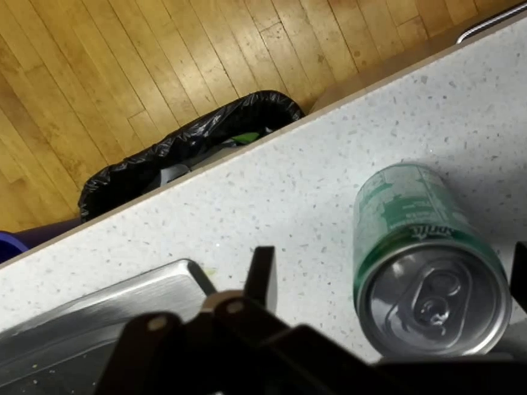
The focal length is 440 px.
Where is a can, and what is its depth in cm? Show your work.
Pixel: (413, 211)
Endpoints: (352, 263), (498, 255)
Span in the image = √((498 - 352)² + (263 - 255)²) = 146 px
Real span ≈ 5.3 cm
Distance from the camera = focal length · real span / span in the image = 440 · 5.3 / 146 = 16.0 cm
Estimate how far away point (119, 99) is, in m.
1.123
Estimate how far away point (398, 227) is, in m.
0.168
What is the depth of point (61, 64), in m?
1.107
